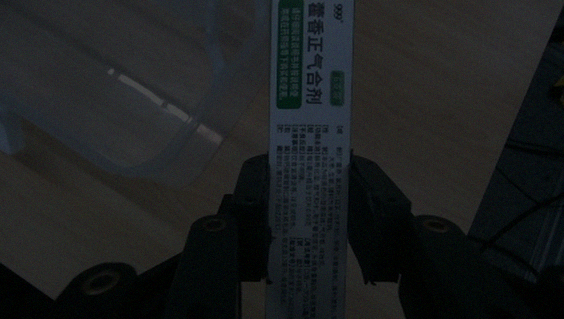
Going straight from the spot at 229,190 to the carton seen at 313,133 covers 20.2 cm.
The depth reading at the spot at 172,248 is 26.9 cm.
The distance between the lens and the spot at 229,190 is 28.5 cm.
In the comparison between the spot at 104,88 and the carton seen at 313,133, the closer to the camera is the carton seen at 313,133.
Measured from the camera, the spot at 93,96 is 30.3 cm away.
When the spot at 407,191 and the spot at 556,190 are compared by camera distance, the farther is the spot at 556,190.
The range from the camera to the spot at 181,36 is 32.4 cm.
